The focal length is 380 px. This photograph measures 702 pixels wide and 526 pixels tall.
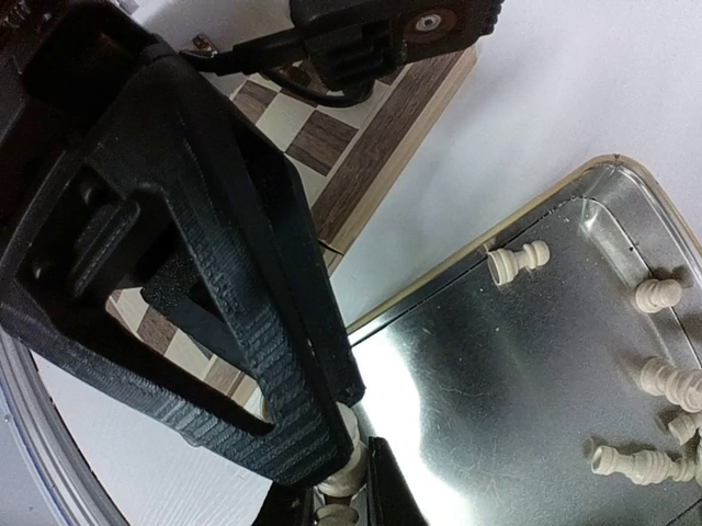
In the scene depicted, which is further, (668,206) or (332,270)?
(332,270)

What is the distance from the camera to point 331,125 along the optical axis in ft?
0.619

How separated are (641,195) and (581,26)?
136 millimetres

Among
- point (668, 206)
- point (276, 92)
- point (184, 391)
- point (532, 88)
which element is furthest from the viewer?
point (276, 92)

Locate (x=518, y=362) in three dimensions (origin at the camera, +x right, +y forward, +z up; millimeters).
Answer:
(83, 162, -47)

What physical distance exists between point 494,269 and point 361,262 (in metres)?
0.069

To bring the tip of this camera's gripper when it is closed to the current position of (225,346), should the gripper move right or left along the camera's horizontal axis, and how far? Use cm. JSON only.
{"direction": "left", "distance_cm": 3.6}

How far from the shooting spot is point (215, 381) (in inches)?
7.58

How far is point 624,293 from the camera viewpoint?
0.480 feet

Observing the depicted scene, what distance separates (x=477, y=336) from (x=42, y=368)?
16.73 inches

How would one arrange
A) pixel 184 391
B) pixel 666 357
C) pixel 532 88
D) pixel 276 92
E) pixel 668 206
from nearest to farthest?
pixel 184 391, pixel 668 206, pixel 666 357, pixel 532 88, pixel 276 92

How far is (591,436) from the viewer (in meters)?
0.142

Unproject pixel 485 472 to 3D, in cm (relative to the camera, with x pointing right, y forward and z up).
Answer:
(7.0, 15.8, -10.4)

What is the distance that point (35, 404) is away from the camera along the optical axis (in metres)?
0.301

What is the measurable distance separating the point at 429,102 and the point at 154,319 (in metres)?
0.204

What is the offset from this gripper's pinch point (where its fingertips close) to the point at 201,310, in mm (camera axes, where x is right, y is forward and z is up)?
(-43, 17, 38)

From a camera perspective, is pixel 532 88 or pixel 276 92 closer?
pixel 532 88

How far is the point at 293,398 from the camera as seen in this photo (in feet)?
0.210

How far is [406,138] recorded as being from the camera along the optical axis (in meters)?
0.179

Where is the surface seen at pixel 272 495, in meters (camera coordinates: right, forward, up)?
(-0.014, 0.066, -0.048)

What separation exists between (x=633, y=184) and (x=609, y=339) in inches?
2.98

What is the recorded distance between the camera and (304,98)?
19.6 cm

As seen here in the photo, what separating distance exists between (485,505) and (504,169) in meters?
0.173

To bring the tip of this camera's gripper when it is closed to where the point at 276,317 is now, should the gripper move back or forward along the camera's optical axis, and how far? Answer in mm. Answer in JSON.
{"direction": "back", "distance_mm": 32}

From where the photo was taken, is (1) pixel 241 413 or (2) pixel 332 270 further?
(2) pixel 332 270

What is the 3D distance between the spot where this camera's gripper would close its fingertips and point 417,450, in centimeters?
9.7

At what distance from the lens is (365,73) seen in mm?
93
